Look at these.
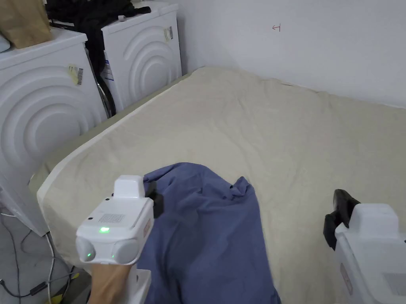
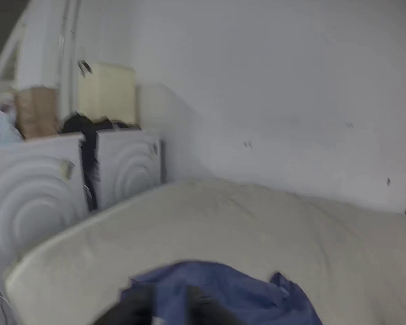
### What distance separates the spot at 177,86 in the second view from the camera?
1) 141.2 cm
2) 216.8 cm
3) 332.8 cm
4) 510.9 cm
1

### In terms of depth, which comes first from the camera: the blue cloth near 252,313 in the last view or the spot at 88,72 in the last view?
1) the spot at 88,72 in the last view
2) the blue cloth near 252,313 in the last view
2

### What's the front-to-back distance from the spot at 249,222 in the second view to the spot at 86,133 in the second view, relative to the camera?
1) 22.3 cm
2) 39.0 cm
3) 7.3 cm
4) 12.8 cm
1

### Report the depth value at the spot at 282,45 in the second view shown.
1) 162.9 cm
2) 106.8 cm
2

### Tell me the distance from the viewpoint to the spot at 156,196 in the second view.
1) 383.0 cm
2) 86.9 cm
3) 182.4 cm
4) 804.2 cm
2

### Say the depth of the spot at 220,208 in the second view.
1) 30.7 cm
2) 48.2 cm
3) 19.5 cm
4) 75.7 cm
4

